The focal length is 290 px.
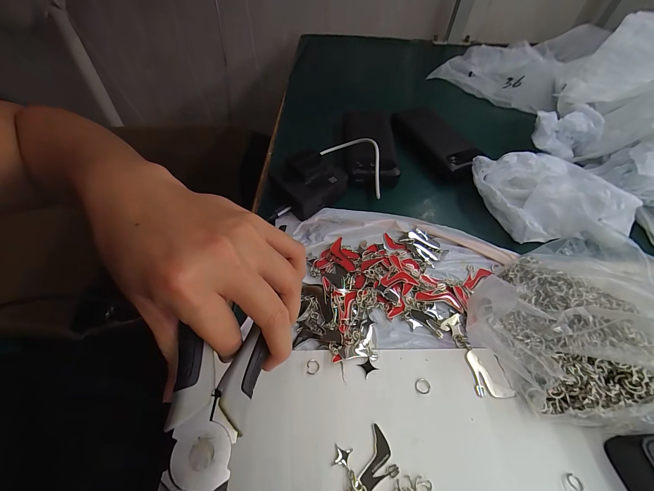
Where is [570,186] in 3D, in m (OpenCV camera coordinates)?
(0.269, -0.065, 0.315)

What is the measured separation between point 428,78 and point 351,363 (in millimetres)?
580

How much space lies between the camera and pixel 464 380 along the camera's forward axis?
0.250 m

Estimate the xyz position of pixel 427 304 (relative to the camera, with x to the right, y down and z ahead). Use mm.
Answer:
(101, 59, 289)

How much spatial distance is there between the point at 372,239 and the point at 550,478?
9.82 inches

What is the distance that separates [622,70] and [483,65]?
21.6 cm

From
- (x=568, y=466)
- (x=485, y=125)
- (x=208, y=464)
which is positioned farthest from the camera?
(x=485, y=125)

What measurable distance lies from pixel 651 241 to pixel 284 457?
46.9cm

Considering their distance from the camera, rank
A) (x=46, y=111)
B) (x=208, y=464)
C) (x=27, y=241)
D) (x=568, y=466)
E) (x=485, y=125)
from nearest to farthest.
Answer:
(x=208, y=464) → (x=568, y=466) → (x=46, y=111) → (x=27, y=241) → (x=485, y=125)

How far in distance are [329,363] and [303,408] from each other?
0.041 meters

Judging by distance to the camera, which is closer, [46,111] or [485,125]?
[46,111]

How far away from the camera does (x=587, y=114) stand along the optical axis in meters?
0.378

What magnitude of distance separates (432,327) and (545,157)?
0.298 metres

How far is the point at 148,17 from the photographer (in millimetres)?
782

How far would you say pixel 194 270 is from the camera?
0.133 m

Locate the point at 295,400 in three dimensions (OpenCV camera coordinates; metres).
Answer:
(-0.026, 0.128, 0.236)

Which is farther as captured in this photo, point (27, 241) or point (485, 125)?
point (485, 125)

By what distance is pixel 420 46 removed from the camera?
70.9 cm

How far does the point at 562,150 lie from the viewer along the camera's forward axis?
0.389m

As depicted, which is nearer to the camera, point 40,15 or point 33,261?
point 33,261

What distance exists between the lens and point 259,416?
225mm

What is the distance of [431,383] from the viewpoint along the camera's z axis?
249mm

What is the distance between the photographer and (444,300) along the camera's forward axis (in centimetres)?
29.2
